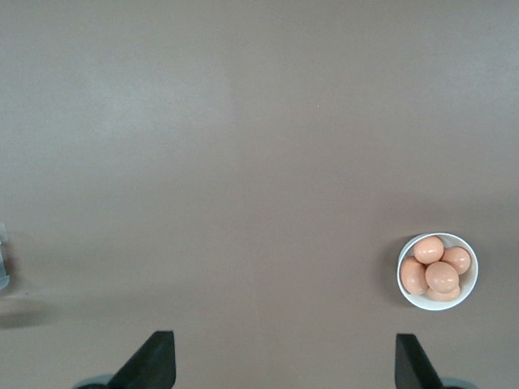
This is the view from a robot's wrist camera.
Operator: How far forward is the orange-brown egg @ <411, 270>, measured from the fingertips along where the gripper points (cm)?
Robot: 37.4 cm
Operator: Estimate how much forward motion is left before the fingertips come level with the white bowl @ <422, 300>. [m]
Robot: 0.376 m
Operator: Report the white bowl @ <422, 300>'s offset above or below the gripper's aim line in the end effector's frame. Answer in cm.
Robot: down 12.7 cm
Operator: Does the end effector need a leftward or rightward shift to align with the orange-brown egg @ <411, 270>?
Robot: right
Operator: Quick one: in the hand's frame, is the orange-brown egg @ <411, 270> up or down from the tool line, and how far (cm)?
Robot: down 8.0 cm
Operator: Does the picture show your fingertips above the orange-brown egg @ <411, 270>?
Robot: no
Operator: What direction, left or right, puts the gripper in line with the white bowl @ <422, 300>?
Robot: right
